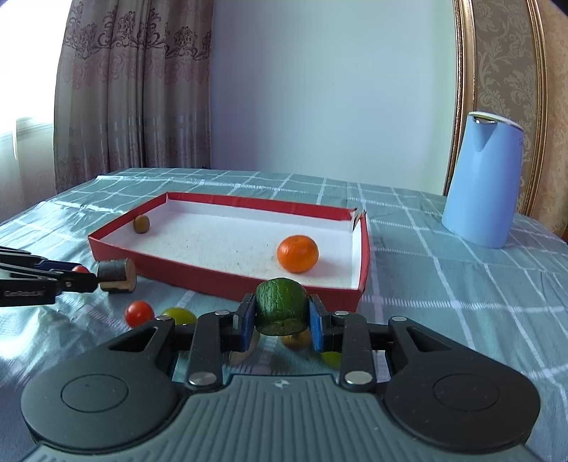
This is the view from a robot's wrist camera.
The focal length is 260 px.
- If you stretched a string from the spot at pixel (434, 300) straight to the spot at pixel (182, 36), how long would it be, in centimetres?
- 149.2 centimeters.
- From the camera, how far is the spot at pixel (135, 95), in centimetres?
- 90.4 centimeters.
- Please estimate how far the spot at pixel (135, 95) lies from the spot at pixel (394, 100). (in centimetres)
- 110.1 centimeters.
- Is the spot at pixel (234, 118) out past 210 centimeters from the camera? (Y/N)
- N.
